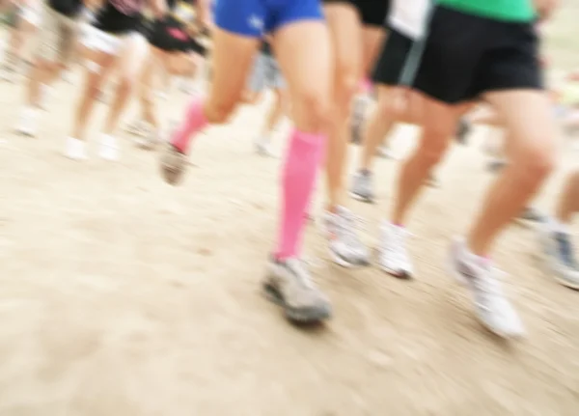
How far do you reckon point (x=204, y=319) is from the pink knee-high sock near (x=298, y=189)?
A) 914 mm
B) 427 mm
B
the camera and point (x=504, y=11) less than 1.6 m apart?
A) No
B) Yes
A
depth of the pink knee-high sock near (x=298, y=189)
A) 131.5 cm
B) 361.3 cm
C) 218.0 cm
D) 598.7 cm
C
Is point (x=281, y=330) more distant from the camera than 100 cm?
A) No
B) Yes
B
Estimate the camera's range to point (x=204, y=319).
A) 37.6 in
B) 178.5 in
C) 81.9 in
C
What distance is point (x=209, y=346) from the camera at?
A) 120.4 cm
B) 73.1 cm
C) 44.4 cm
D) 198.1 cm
D
